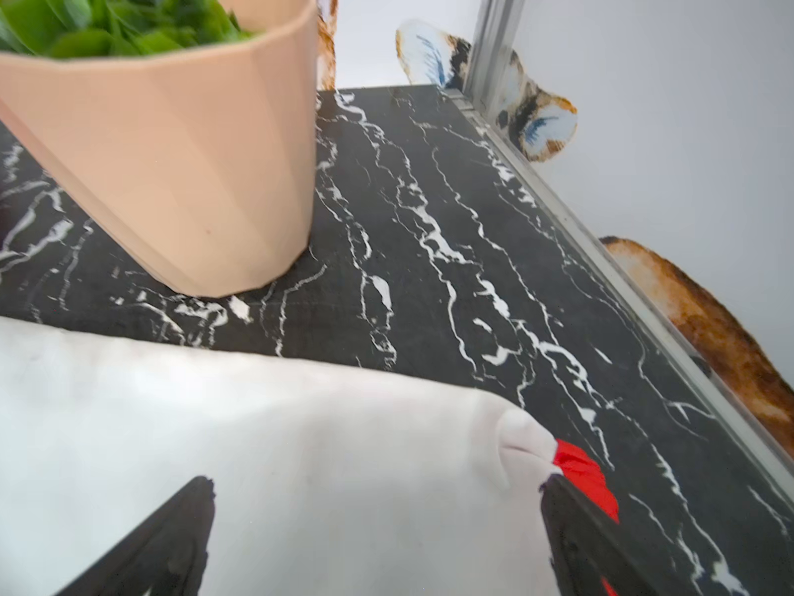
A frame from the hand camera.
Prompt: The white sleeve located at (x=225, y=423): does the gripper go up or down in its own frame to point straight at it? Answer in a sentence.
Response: It's down in the gripper's frame.

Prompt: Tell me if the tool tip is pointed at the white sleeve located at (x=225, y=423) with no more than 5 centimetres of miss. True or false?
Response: False.

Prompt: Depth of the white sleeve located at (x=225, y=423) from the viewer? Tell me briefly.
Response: Maybe 15 centimetres.

